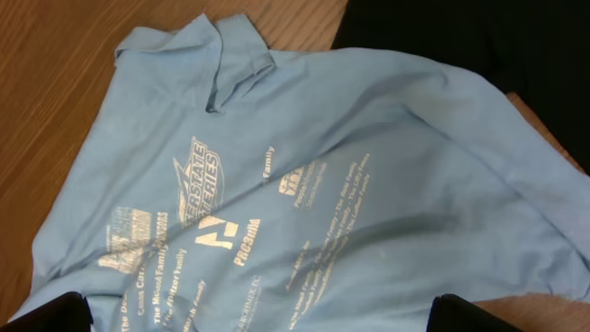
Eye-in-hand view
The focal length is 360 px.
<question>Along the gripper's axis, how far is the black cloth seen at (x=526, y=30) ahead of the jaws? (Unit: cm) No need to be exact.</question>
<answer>approx. 26cm</answer>
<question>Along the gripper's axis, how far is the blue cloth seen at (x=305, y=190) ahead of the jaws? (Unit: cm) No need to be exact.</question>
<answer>approx. 26cm</answer>
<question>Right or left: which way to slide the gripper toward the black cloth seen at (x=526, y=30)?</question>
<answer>right</answer>
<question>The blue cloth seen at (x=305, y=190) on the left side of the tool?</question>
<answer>no</answer>
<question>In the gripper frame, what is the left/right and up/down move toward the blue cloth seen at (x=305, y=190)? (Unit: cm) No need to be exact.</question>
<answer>right: 5cm, then down: 9cm</answer>
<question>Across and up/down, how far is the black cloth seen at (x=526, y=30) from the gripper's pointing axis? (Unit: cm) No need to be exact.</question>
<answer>right: 23cm, then up: 6cm</answer>
